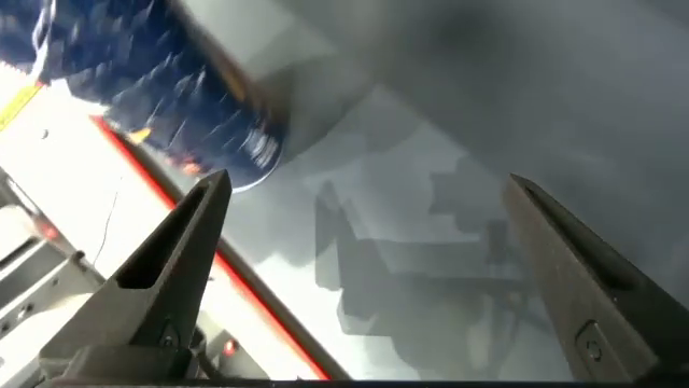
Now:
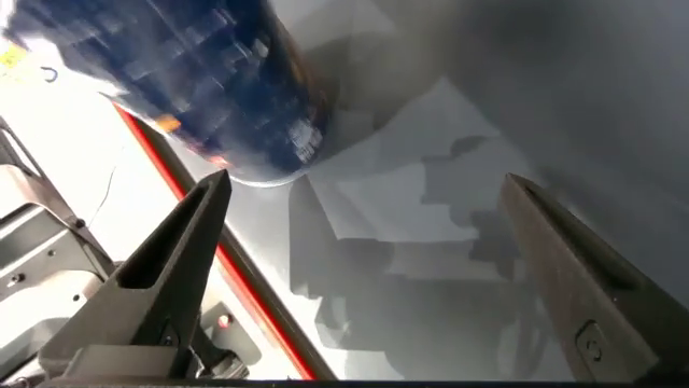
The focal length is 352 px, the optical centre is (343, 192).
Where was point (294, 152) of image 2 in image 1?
[250, 157]
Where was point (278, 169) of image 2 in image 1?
[243, 175]
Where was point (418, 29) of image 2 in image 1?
[349, 48]
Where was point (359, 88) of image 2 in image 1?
[306, 103]
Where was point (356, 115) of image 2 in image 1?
[307, 125]
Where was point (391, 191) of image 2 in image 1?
[342, 183]
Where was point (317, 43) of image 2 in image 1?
[267, 71]
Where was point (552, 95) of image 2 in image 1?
[463, 86]
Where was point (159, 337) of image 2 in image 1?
on the gripper
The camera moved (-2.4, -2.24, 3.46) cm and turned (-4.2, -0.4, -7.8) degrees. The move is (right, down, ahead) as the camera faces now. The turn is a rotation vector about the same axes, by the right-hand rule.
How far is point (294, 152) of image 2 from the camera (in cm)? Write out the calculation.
Same point in image 1: (250, 157)
Lens distortion: small
With the camera's turn undone = (250, 157) rotated by (4.2, 0.4, 7.8) degrees = (259, 119)
Parallax in x = 259 − 294 = -35 px
Pixels from centre = 259 − 343 = -84 px
Depth = (focal length × move right − pixels from centre × move ahead) / parallax = (352 × (-2.4) − (-84) × 3.46) / (-35) = (-844.8 − (-290.64)) / (-35) = -554.16 / (-35) = 15.8 cm
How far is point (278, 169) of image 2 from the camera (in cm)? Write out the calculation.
Same point in image 1: (243, 175)
Lens distortion: small
With the camera's turn undone = (243, 175) rotated by (4.2, 0.4, 7.8) degrees = (250, 136)
Parallax in y = 136 − 169 = -33 px
Pixels from centre = 136 − 192 = -56 px
Depth = (focal length × move down − pixels from centre × move ahead) / parallax = (352 × (-2.24) − (-56) × 3.46) / (-33) = (-788.48 − (-193.76)) / (-33) = -594.72 / (-33) = 18.0 cm
